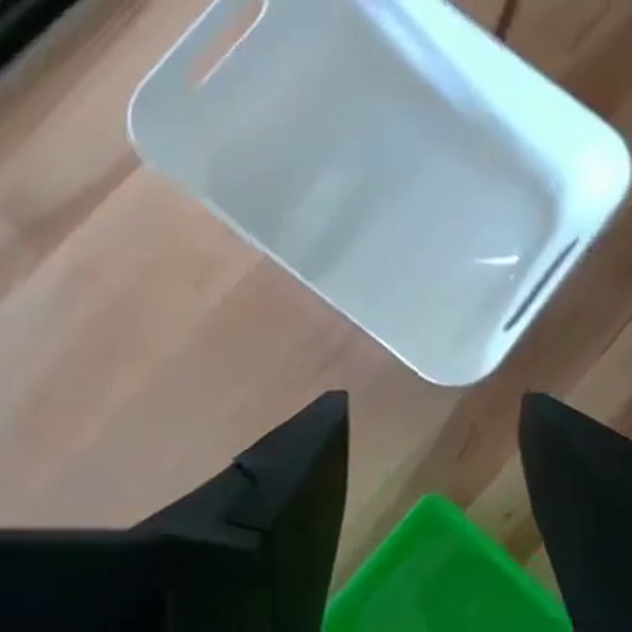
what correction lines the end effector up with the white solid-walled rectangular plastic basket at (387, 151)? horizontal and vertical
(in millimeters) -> left: 15 mm and up: 35 mm
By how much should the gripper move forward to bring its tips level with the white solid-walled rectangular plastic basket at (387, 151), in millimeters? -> about 246 mm
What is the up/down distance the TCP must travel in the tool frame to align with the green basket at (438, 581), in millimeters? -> down: 184 mm
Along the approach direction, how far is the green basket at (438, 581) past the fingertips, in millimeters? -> about 145 mm
